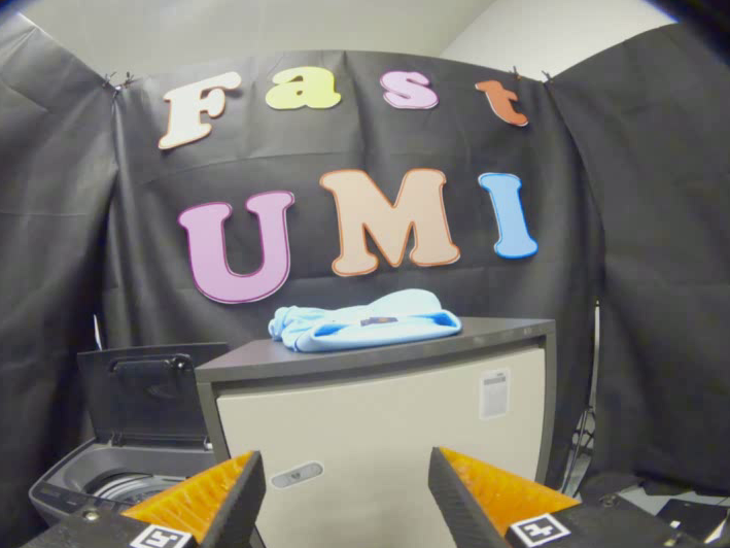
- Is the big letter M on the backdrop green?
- No, it's tan or light brown.
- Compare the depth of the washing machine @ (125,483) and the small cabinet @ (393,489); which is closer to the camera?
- The small cabinet
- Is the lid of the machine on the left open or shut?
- The lid of the machine is open.
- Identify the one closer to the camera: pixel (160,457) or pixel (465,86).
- Pixel (160,457)
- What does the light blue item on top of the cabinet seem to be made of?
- Soft fabric
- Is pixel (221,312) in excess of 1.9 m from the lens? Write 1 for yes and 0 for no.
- 0
